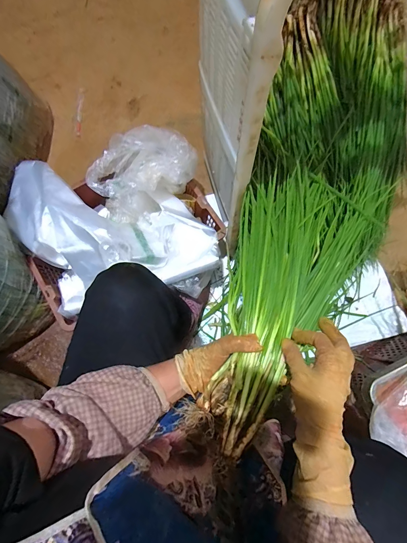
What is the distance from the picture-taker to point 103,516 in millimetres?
217

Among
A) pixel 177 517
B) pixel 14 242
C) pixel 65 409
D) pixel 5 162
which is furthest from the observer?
pixel 5 162

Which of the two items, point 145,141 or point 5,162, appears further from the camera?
point 5,162

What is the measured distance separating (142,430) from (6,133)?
2.638ft

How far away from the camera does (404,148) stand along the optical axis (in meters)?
0.653

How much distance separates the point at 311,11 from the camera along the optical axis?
52.7 centimetres

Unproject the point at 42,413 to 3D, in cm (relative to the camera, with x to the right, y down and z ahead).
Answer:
(-16.3, 14.3, 28.6)

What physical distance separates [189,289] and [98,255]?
22.3 cm

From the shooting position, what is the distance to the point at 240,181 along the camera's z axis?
0.504m

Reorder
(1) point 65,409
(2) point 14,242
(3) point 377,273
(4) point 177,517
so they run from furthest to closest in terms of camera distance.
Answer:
(3) point 377,273
(2) point 14,242
(1) point 65,409
(4) point 177,517

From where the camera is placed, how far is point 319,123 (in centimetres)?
58.7

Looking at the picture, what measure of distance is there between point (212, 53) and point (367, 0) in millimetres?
299

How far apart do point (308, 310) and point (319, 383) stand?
0.118 m

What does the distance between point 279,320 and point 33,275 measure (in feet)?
1.991

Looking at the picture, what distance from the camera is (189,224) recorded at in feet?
2.194

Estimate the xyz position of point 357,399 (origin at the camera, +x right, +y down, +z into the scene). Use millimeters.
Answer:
(338, 282, 624)

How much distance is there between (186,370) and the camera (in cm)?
39.1

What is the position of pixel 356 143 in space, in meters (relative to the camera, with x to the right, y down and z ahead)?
(0.319, -0.269, 0.592)

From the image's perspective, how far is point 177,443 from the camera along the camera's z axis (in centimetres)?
39.7

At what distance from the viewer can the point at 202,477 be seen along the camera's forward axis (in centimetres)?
38.0

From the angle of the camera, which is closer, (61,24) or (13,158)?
(13,158)

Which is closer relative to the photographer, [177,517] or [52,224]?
[177,517]

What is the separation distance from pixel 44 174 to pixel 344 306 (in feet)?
2.806
